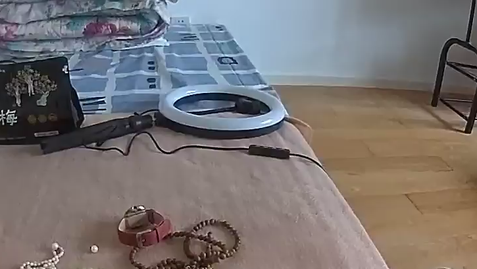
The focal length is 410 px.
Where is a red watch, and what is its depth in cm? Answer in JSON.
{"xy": [144, 227], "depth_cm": 50.6}
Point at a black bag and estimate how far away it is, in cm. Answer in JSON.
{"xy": [8, 102], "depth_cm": 67.1}
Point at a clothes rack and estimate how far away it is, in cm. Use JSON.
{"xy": [473, 72], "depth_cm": 153.8}
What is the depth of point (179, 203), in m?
0.554
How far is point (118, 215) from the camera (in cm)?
52.8
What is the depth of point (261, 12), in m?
1.769
